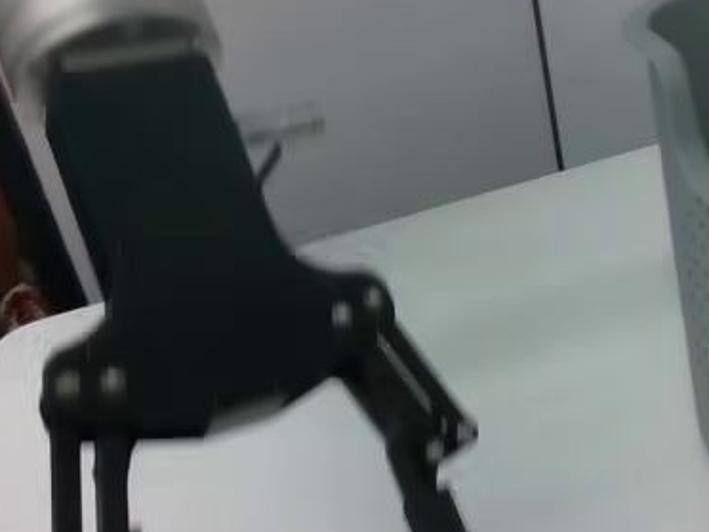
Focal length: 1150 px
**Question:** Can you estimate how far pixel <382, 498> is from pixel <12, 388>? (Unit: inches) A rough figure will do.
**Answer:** Around 11 inches

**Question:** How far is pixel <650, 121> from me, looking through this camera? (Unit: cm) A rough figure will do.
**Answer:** Around 93 centimetres

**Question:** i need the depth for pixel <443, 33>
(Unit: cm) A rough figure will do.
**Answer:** Around 89 centimetres

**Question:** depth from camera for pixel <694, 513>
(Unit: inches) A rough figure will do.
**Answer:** Around 19 inches

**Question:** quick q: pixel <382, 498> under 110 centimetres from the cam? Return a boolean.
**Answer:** True

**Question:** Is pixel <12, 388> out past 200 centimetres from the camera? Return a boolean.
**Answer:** False

